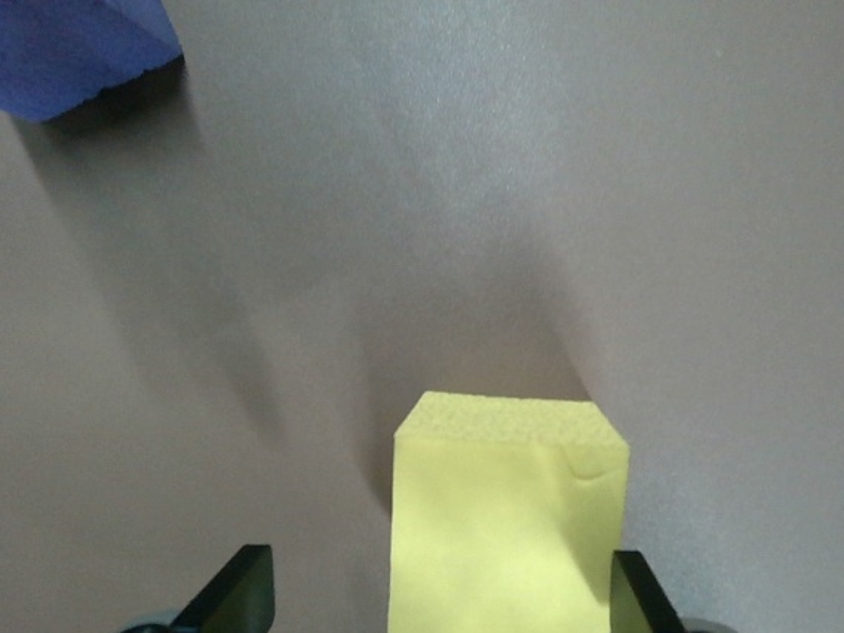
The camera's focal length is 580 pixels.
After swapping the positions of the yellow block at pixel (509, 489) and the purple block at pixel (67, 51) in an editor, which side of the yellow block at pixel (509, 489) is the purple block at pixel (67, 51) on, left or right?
right

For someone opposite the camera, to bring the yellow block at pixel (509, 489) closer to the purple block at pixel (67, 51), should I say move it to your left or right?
right

